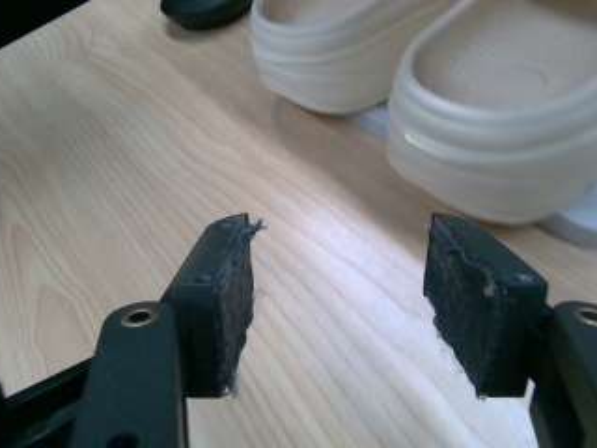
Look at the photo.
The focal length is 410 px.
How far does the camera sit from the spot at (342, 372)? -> 16.1 centimetres
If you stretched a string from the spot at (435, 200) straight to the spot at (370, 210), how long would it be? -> 3.2 centimetres
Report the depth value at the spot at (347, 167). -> 22.2 centimetres
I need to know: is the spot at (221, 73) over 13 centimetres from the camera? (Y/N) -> Y
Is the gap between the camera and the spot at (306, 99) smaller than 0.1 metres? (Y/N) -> N
